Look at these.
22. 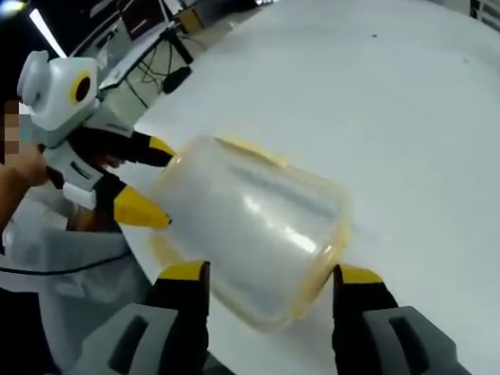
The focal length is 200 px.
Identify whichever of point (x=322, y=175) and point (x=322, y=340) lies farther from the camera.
point (x=322, y=175)
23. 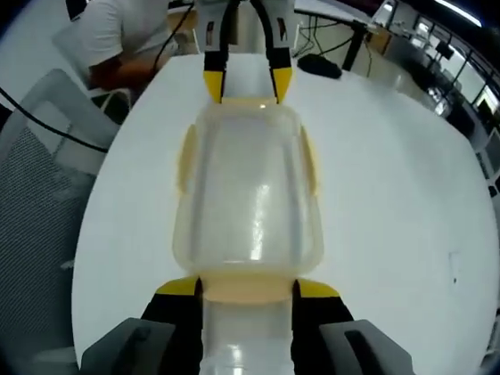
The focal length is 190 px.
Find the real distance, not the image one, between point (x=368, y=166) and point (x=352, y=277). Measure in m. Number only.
0.150
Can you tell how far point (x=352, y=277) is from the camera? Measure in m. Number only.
0.159
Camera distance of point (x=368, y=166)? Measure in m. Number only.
0.225
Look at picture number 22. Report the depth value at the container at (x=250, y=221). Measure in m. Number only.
0.171
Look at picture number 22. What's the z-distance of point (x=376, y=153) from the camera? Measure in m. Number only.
0.182
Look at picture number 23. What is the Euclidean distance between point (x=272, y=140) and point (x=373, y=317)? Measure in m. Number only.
0.222
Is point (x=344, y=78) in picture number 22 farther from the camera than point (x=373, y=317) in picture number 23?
yes
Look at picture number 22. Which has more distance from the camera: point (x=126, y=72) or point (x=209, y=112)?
point (x=126, y=72)
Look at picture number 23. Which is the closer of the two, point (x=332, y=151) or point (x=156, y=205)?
point (x=156, y=205)
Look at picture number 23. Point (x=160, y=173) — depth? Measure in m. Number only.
0.206
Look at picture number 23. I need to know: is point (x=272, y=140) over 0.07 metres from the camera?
yes
